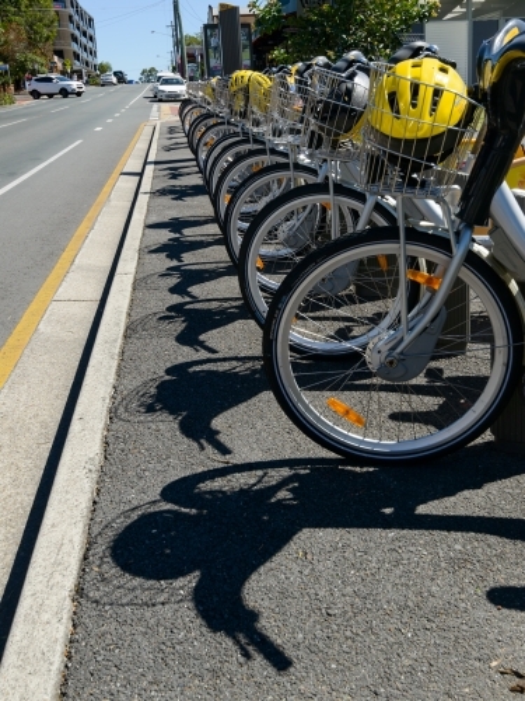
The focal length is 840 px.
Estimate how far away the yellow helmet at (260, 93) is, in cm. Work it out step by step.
Edge pixels: (262, 73), (257, 111)
True size ≈ 31.0 cm
Size in the image = √((262 − 257)² + (111 − 73)²) = 38 px
Distance from the camera = focal length × true size / size in the image = 840 × 31.0 / 38 = 685.3 cm
